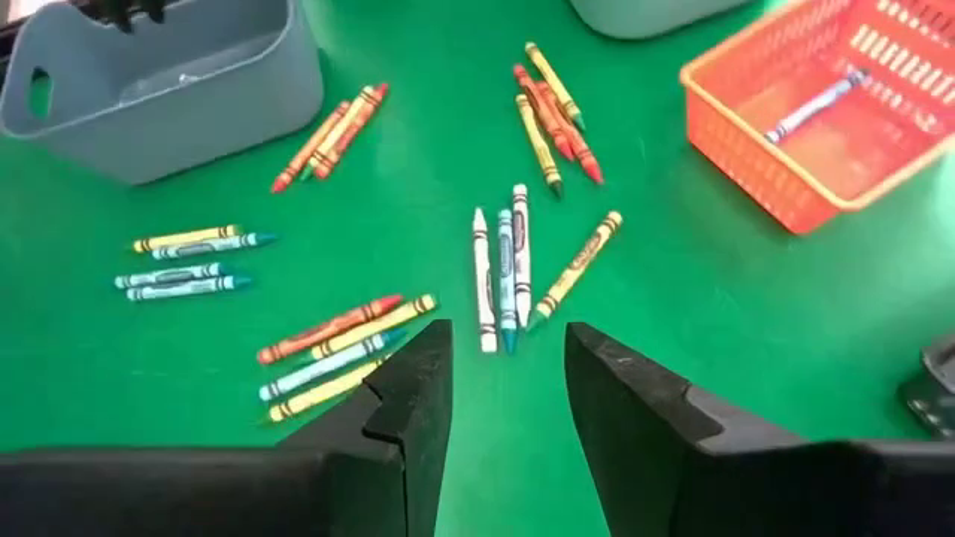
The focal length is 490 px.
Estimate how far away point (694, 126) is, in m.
0.29
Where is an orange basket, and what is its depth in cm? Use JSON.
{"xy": [876, 136], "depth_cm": 29.0}
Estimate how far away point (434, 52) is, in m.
0.39
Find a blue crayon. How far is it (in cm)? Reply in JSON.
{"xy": [505, 230], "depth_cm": 29.9}
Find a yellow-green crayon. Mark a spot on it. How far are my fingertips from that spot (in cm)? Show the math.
Where the fingertips would meet: pixel (521, 347), depth ≈ 10.9 cm
Yellow-green crayon: pixel (612, 223), depth ≈ 29.1 cm
Forward = object depth − fingertip depth = 29.1 − 10.9 = 18.2 cm
Right of the fingertips ≈ 7.2 cm
Down from the fingertips ≈ -4.4 cm
Distance = √(forward² + right² + down²) = √(18.2² + 7.2² + (-4.4)²) = 20.1 cm
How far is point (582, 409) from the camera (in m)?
0.10
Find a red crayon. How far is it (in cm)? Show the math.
Pixel: (379, 306)
Edges: (258, 359), (402, 297)
Size in the image = √((402 − 258)² + (359 − 297)²) = 157 px
Real size ≈ 9.5 cm
Depth = focal length × real size ÷ size in the image = 490 × 9.5 ÷ 157 = 29.6 cm
